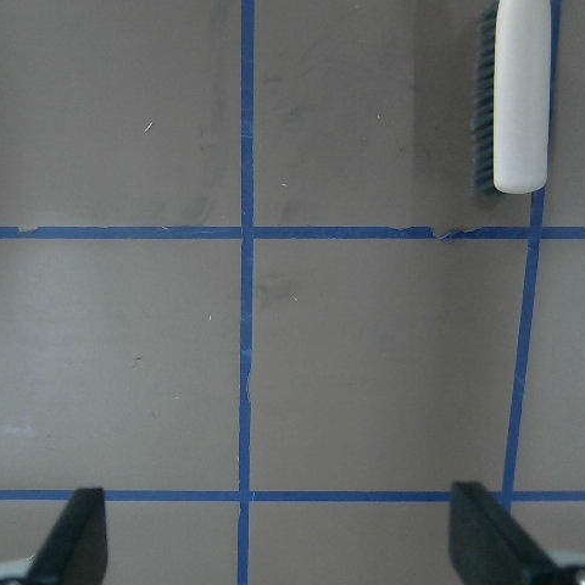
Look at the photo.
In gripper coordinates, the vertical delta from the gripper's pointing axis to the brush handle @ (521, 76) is 7.2 inches up.
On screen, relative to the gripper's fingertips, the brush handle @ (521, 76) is higher.
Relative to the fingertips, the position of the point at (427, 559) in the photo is lower.
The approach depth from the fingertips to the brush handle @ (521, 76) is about 9.7 inches.
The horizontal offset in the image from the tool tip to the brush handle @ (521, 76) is 7.2 inches right.
